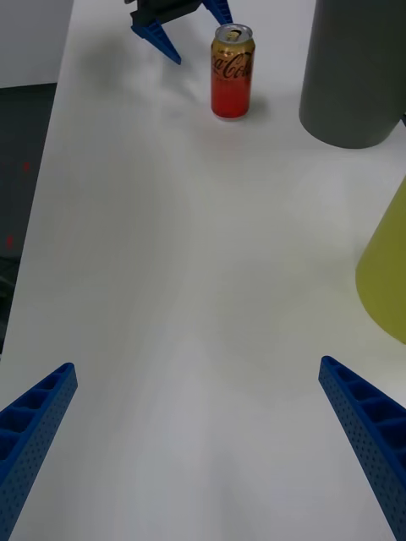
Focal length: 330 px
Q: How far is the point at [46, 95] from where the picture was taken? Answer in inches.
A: approx. 72.5 in
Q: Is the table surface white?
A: Yes, the table surface is white.
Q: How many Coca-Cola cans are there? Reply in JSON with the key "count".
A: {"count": 1}
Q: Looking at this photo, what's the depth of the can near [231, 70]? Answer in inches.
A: approx. 18.1 in
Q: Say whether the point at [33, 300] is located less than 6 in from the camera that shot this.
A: nope
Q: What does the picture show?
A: A white table with a red and gold Coca-Cola can, a dark grey cylindrical object and a yellow-green rounded object, with blue gripper fingers at the edges of the view.
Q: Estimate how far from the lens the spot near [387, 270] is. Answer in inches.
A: approx. 13.1 in
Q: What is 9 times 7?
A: It's 63.
